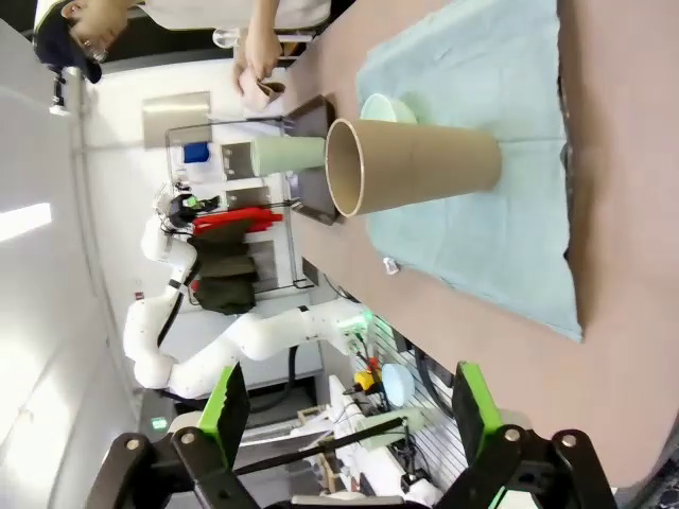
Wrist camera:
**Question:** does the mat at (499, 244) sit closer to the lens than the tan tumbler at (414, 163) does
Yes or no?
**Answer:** No

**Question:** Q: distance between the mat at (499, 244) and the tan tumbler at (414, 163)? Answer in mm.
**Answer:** Approx. 136 millimetres

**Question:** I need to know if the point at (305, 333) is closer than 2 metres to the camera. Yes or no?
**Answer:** Yes

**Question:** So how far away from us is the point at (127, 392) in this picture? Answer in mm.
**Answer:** Approx. 4069 millimetres

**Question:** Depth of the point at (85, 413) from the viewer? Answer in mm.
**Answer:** Approx. 2657 millimetres

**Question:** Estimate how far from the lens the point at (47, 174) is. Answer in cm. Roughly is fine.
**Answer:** Approx. 271 centimetres

